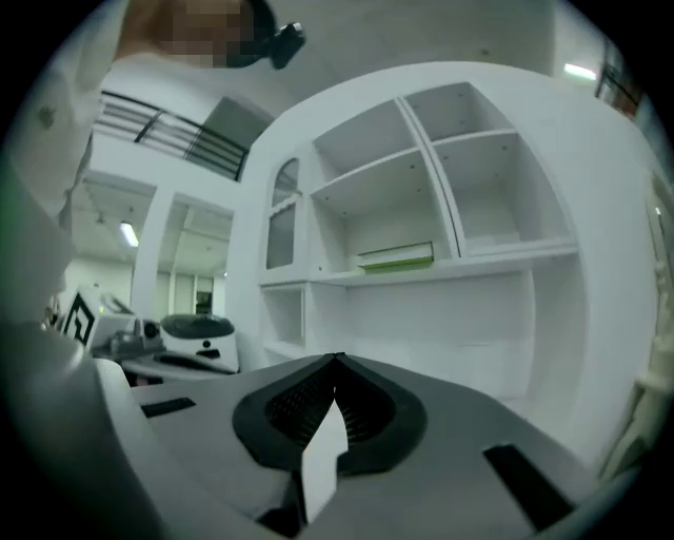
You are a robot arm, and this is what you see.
Operator: Checking: how far is the point at <252, 274> from my camera right now? Tell me briefly.
Robot: The point at <252, 274> is at a depth of 122.2 cm.
Operator: What is the depth value of the point at <329, 339>? Answer in a sentence.
Robot: The camera's distance to the point at <329, 339> comes out to 53.0 cm.
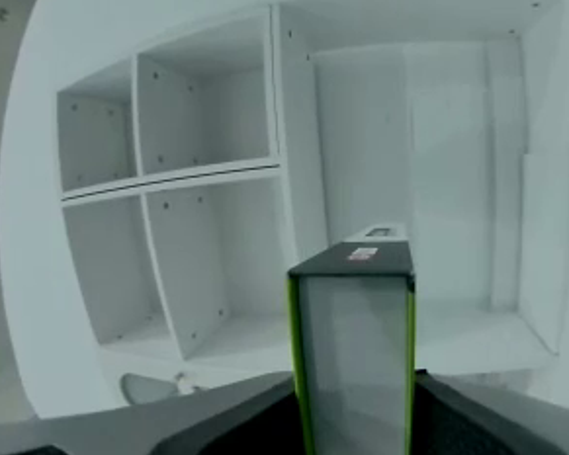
Operator: Checking: how far is the point at <204, 67> from my camera right now? Tell me briefly.
Robot: The point at <204, 67> is at a depth of 67.5 cm.
Operator: What is the depth value of the point at <161, 411>? Answer in a sentence.
Robot: The camera's distance to the point at <161, 411> comes out to 7.7 cm.
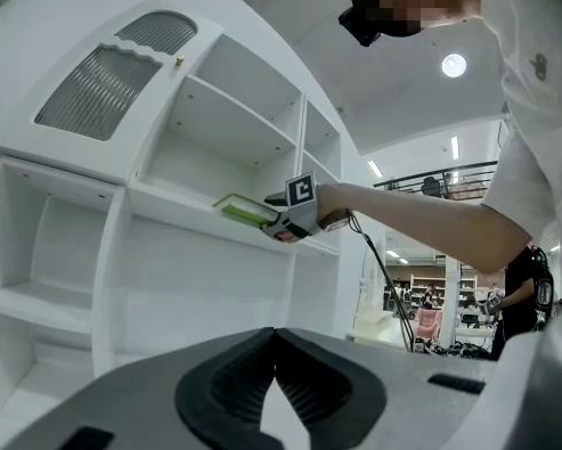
Operator: Checking: how far is the point at <202, 104> from my camera right now? Tell me briefly.
Robot: The point at <202, 104> is at a depth of 41.5 cm.
Operator: What is the depth value of the point at <161, 346>? Answer in a sentence.
Robot: The camera's distance to the point at <161, 346> comes out to 38.7 cm.
